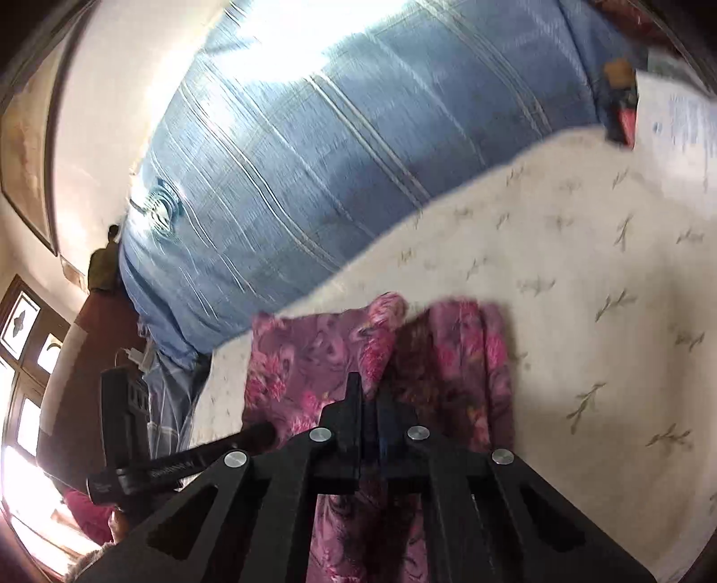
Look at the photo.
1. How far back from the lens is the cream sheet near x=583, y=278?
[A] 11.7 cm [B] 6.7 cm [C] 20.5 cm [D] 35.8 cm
A
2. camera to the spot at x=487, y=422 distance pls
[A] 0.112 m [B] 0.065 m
A
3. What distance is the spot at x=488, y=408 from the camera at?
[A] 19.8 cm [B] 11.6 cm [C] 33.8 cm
B
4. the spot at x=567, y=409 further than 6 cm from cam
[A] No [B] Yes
B
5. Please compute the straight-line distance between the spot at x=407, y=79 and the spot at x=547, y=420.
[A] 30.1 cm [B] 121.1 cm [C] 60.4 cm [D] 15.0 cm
A
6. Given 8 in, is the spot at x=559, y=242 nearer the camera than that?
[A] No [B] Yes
B
